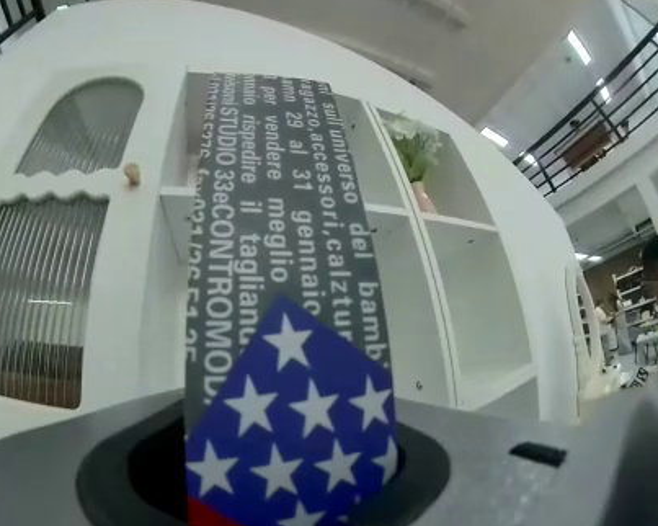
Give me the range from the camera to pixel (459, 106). 4101 millimetres.
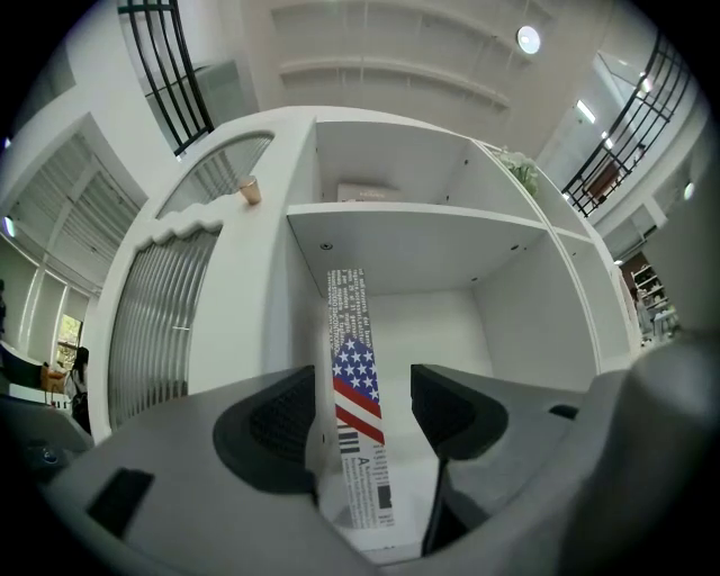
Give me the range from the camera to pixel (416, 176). 424 millimetres.
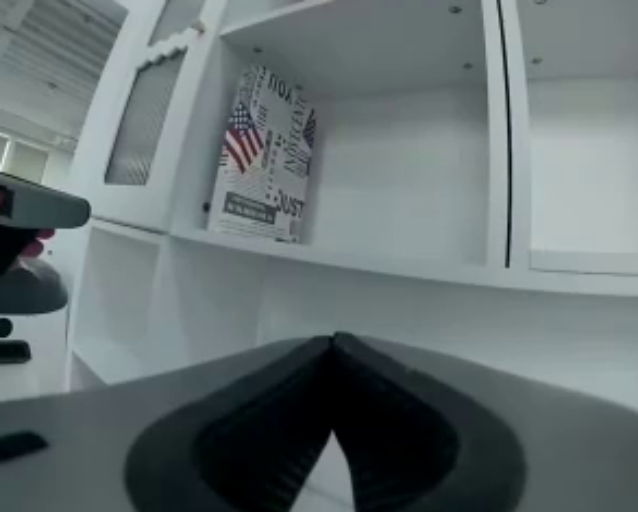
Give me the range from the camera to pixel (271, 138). 472 millimetres.
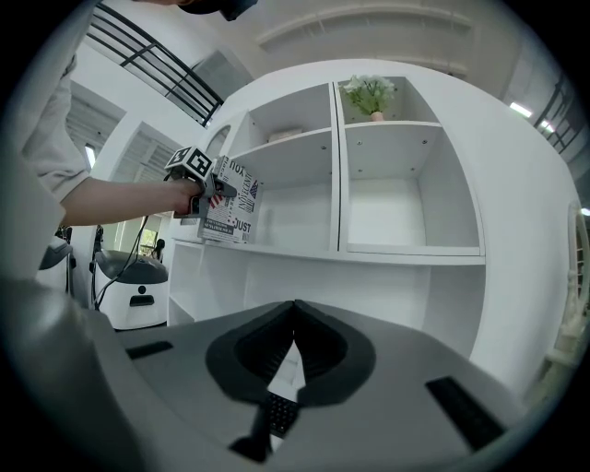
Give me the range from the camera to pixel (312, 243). 506 millimetres.
